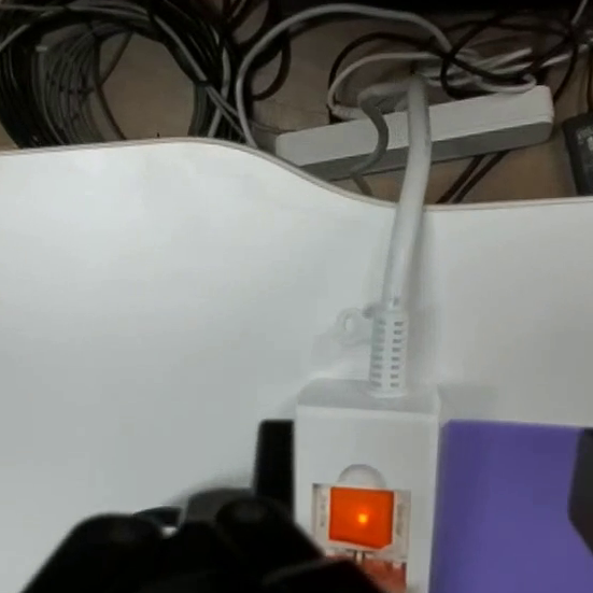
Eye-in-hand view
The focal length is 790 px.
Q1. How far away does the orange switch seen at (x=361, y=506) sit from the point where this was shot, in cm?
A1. ~26.8cm

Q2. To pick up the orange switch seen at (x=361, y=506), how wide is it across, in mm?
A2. ~21mm

